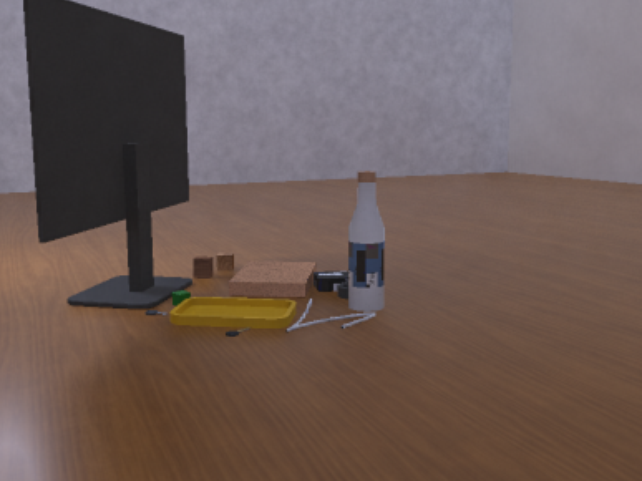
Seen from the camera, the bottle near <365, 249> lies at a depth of 118 cm.
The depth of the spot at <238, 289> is 130 cm.
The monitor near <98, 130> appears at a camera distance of 116 cm.
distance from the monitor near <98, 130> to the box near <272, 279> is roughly 41 cm
